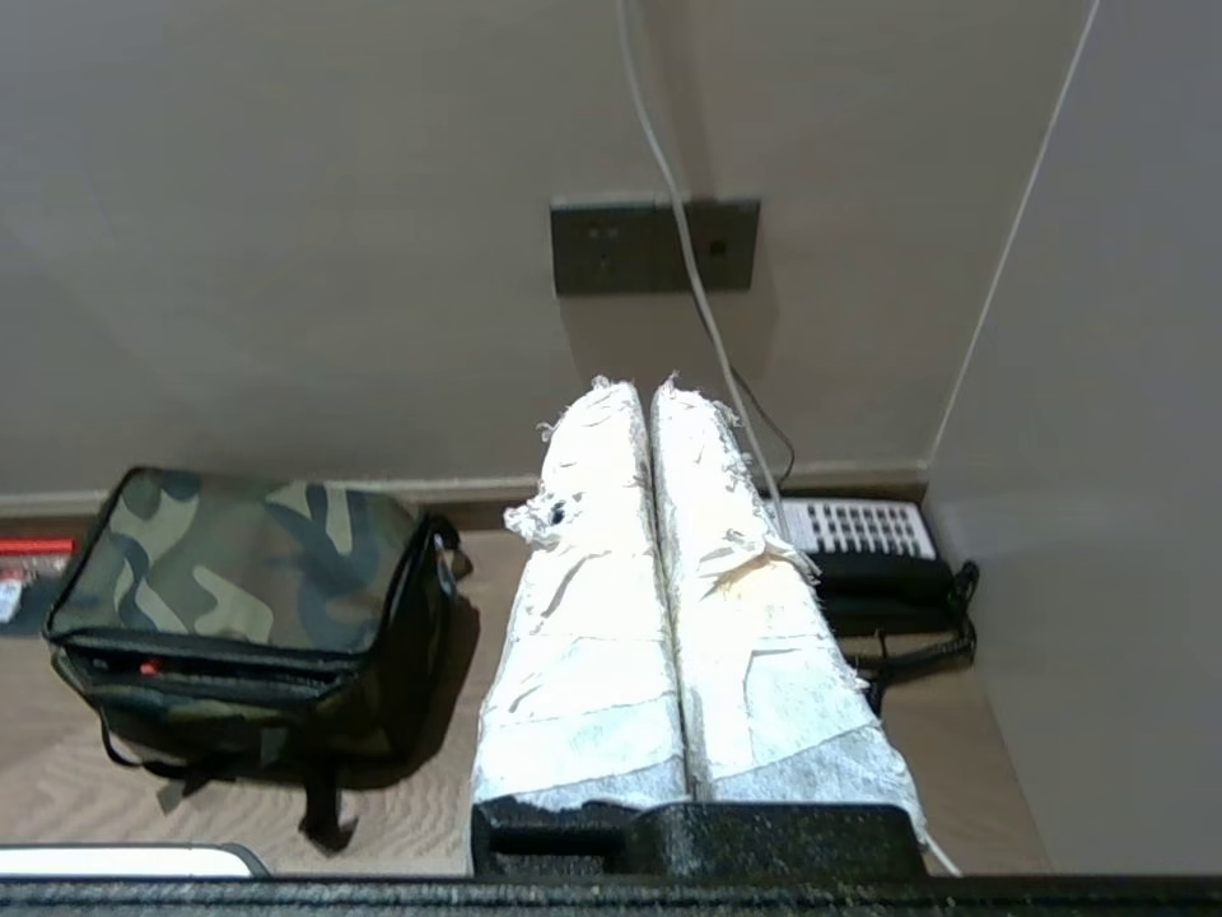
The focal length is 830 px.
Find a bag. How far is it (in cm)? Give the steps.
Pixel: (246, 578)
Edges: (70, 560), (436, 697)
Size in the image = √((436 - 70)² + (697 - 560)²) = 391 px
Actual size ≈ 35.8 cm
Distance = focal length · actual size / size in the image = 830 · 35.8 / 391 = 76.0 cm
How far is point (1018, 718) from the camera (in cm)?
72.5
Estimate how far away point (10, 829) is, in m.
0.743
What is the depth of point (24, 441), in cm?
88.1
